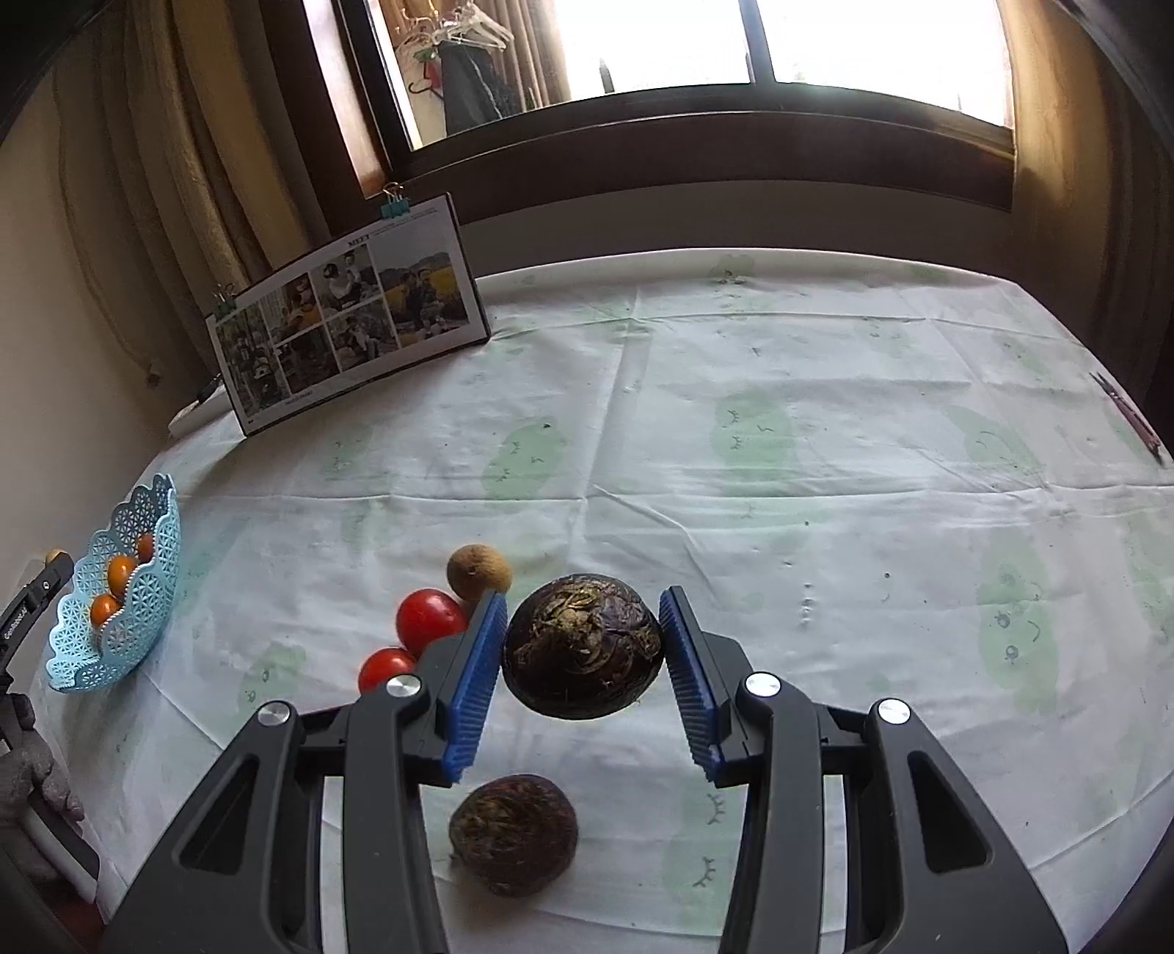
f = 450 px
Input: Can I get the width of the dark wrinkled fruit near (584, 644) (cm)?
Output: 3.9 cm.
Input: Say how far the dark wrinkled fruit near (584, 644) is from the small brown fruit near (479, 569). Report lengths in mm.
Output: 83 mm.
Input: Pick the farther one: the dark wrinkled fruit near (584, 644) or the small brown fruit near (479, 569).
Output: The small brown fruit.
